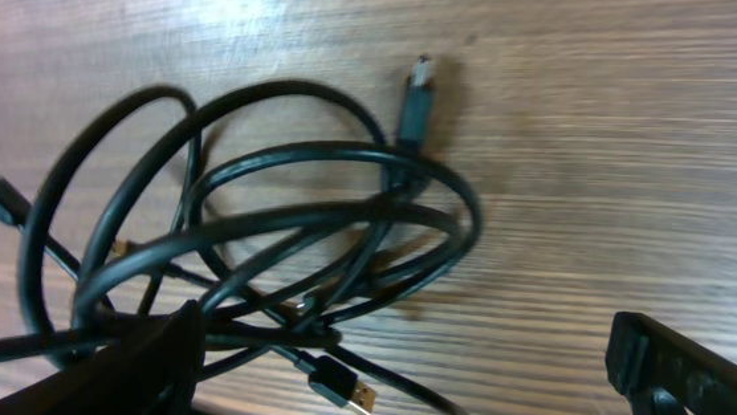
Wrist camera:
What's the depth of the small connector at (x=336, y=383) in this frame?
about 0.189 m

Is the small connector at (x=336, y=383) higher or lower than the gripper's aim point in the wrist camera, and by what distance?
0.091 m down

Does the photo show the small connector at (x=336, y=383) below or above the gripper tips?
below

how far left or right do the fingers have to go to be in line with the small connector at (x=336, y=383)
0.034 m left

